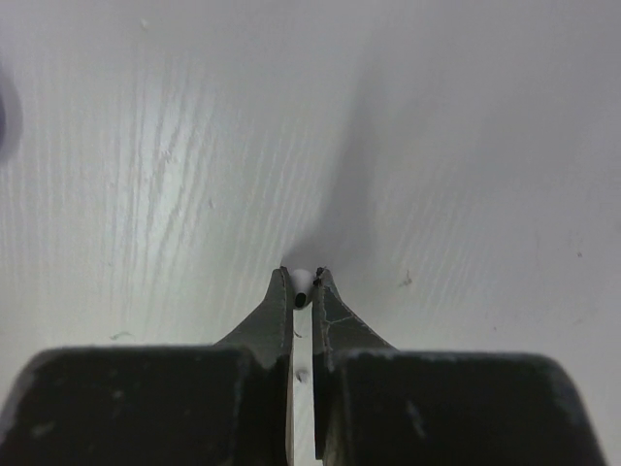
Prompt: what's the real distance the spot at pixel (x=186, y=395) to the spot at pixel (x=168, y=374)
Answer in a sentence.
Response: My estimate is 3 mm.

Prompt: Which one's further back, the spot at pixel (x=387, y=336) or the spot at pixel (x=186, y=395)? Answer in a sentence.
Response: The more distant is the spot at pixel (x=387, y=336).

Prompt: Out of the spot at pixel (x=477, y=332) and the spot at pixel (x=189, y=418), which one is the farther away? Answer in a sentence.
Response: The spot at pixel (x=477, y=332) is farther.

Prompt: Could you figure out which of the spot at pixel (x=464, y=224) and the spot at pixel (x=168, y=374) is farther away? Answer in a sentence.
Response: The more distant is the spot at pixel (x=464, y=224).

